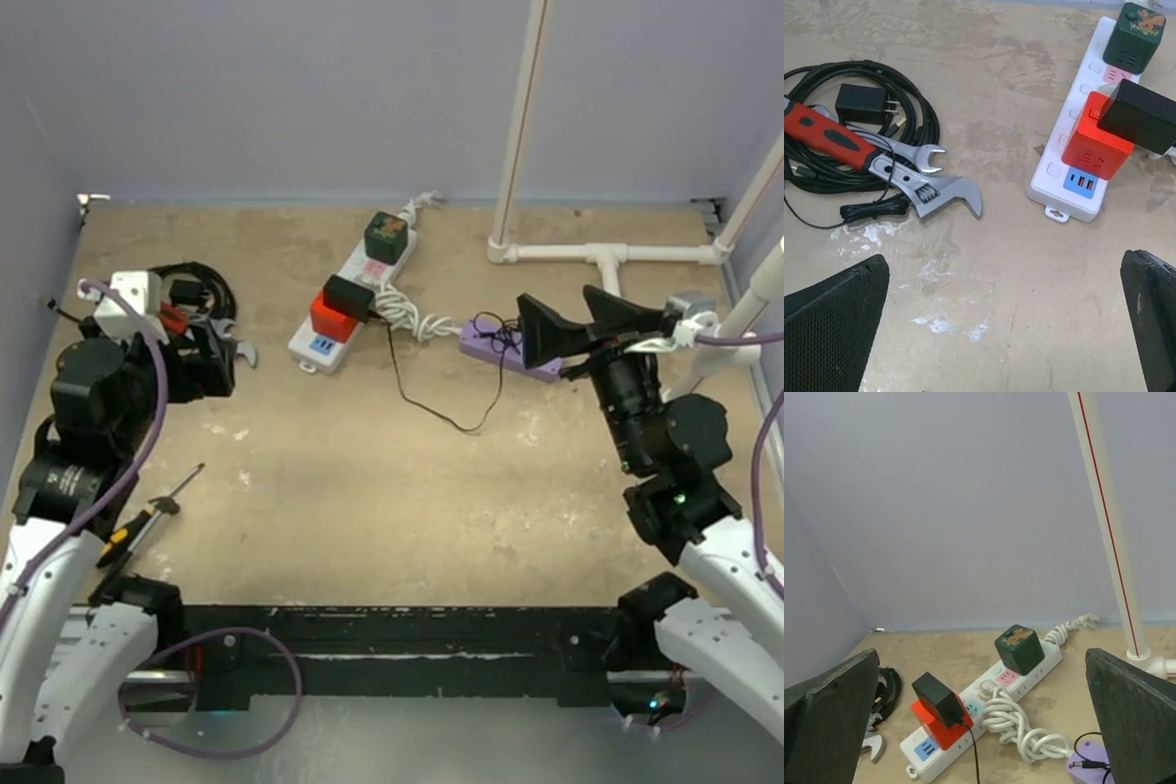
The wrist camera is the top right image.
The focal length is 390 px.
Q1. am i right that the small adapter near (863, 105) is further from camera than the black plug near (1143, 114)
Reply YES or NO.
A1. YES

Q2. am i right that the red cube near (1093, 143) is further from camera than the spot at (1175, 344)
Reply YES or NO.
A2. YES

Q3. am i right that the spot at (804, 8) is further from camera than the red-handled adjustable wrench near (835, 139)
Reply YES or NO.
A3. YES

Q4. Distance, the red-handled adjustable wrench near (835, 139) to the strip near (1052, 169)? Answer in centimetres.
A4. ~22.5cm

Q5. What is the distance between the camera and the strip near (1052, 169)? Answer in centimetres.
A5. The camera is 41.7cm from the strip near (1052, 169).

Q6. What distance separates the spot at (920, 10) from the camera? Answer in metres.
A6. That's 0.546m.

